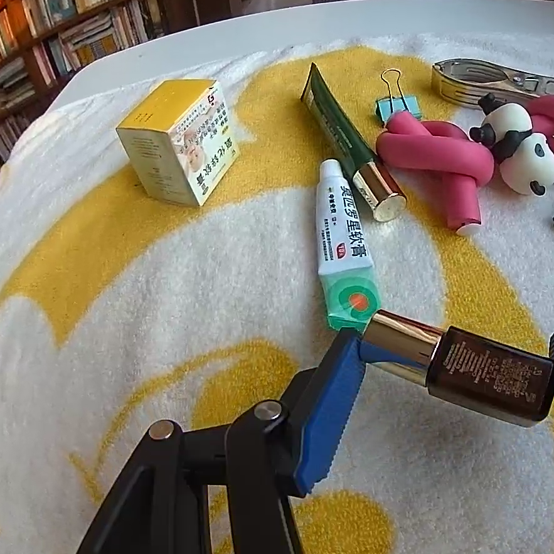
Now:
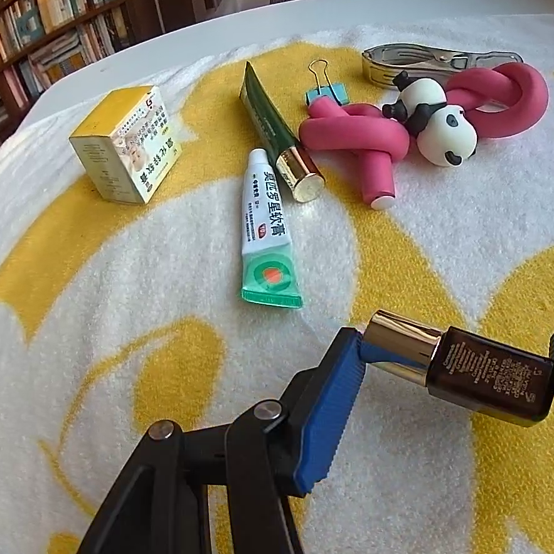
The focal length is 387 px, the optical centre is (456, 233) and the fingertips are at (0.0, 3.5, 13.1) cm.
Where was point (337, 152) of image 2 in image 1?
[419, 172]
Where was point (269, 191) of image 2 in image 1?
[347, 207]
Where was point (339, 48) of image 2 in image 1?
[402, 56]
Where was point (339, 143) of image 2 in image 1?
[423, 164]
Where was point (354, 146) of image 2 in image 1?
[440, 168]
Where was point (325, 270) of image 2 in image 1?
[410, 297]
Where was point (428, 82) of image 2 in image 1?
[516, 108]
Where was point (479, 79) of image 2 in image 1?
out of view
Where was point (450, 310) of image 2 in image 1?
[539, 344]
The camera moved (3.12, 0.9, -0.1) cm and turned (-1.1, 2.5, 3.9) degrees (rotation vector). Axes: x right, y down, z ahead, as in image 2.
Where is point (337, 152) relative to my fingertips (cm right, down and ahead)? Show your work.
In image 1: (419, 172)
Lens distortion: too large to triangulate
Depth by eye ≈ 19.8 cm
Right of the camera ≈ -6.4 cm
Down from the camera ≈ -4.4 cm
Offset = (right, down, depth) - fingertips = (-6.4, -4.4, 19.8) - (0.0, 3.5, 13.1) = (-6.4, -7.9, 6.7) cm
Between the fingers? no
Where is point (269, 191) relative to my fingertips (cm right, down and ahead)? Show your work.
In image 1: (347, 207)
Lens distortion: too large to triangulate
Depth by eye ≈ 16.6 cm
Right of the camera ≈ -8.8 cm
Down from the camera ≈ -2.0 cm
Offset = (right, down, depth) - fingertips = (-8.8, -2.0, 16.6) - (0.0, 3.5, 13.1) = (-8.8, -5.5, 3.5) cm
Between the fingers? no
